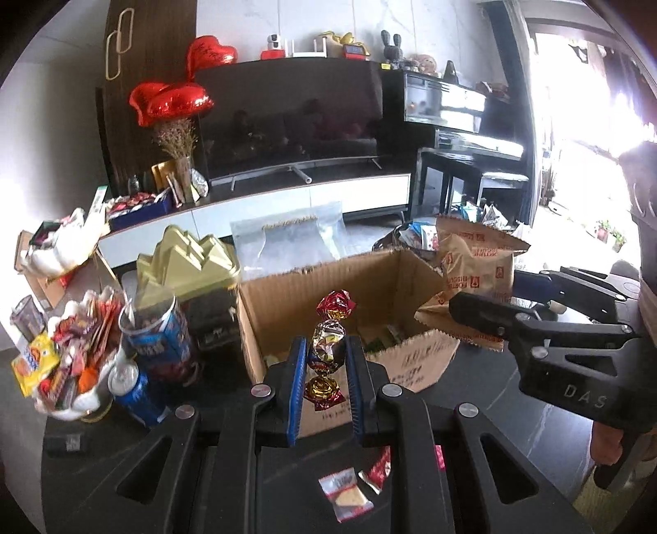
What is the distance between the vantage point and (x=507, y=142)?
139.2 centimetres

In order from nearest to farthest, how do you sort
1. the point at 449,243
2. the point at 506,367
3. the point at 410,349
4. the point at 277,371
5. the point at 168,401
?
the point at 277,371
the point at 449,243
the point at 410,349
the point at 168,401
the point at 506,367

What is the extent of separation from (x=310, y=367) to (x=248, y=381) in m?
0.28

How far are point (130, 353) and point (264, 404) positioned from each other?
319mm

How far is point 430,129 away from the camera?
1.19 metres

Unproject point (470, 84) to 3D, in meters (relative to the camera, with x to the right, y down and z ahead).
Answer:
(1.192, -1.588, 1.335)

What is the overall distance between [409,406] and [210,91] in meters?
1.61

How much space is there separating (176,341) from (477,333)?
336 millimetres

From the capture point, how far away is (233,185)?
135.3 centimetres

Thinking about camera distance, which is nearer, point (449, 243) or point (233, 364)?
point (449, 243)

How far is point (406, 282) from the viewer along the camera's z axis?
1.167 feet

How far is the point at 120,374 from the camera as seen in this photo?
0.721ft

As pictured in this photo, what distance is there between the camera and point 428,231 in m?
0.51

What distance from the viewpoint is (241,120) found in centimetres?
121.3

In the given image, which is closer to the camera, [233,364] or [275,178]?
[233,364]

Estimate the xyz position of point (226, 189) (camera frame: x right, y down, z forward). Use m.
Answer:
(-0.568, -0.515, 1.323)

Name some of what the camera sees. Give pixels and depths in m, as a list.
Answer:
- open brown cardboard box [287, 296]: 0.320 m

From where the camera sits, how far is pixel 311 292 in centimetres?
33.0
